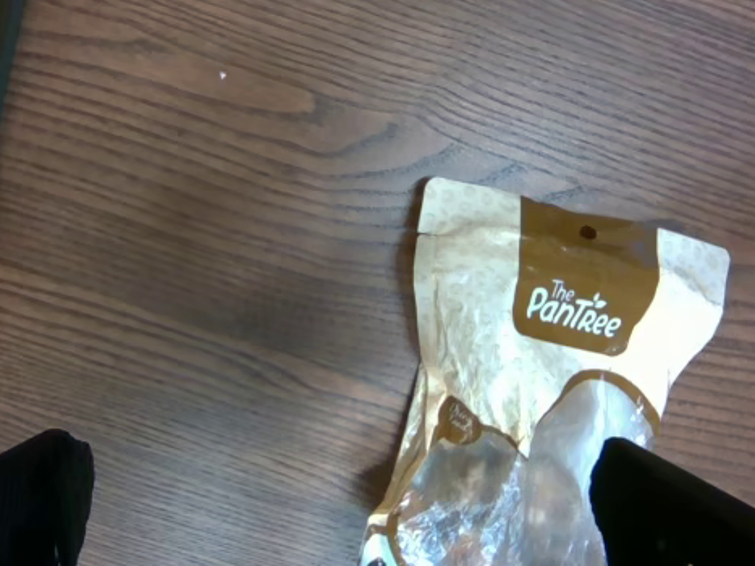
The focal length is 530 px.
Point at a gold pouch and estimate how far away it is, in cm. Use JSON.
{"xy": [571, 299], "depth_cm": 22.8}
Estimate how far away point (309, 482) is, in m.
0.273
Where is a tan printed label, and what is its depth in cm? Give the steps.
Position in the image: (589, 269)
Endpoints: (567, 345), (595, 217)
Size in the image = sqrt((595 - 567)**2 + (345 - 217)**2) = 131 px
True size ~ 6.1 cm
Distance from the camera = focal length * true size / size in the image = 530 * 6.1 / 131 = 24.7 cm
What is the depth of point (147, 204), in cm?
25.1
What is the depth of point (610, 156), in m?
0.247
